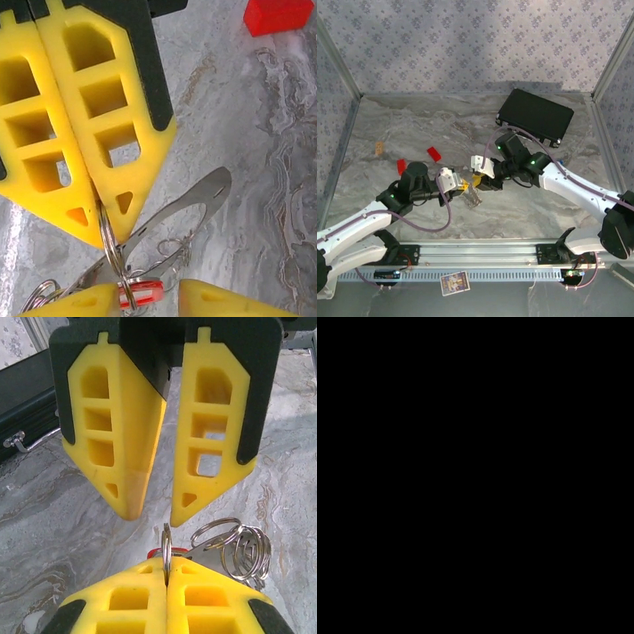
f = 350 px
distance gripper fingertips→the flat silvery blade near (199, 200)?
=> 19.4 centimeters
